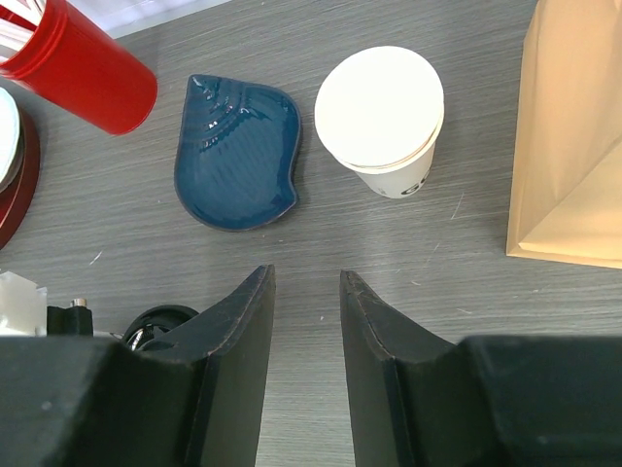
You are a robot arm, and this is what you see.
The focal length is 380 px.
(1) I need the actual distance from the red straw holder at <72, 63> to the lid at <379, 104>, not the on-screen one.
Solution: The distance is about 346 mm.
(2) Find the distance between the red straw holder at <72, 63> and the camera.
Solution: The red straw holder at <72, 63> sits about 403 mm away.
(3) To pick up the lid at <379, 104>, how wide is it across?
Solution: Looks like 89 mm.
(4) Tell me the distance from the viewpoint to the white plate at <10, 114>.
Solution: It's roughly 536 mm from the lens.
